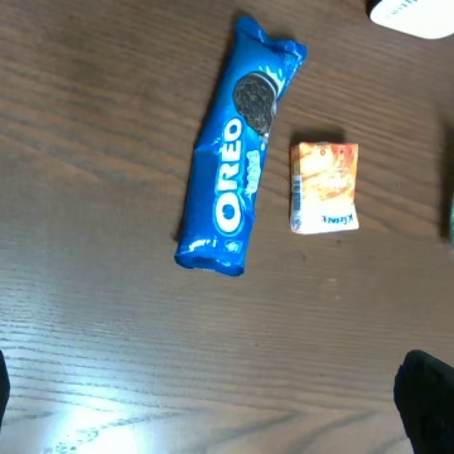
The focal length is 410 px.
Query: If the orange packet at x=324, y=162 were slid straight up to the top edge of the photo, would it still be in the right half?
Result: yes
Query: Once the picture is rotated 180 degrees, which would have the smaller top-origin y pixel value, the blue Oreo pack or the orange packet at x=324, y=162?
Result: the orange packet
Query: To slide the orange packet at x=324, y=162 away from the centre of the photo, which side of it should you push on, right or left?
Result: left
